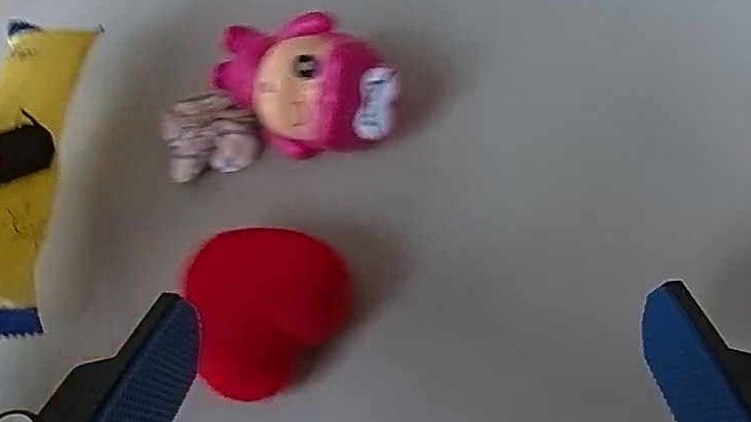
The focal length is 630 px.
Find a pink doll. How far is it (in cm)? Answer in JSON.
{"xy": [319, 89], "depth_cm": 17.7}
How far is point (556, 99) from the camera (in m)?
0.20
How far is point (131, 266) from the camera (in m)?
0.19
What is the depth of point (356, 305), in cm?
16.3
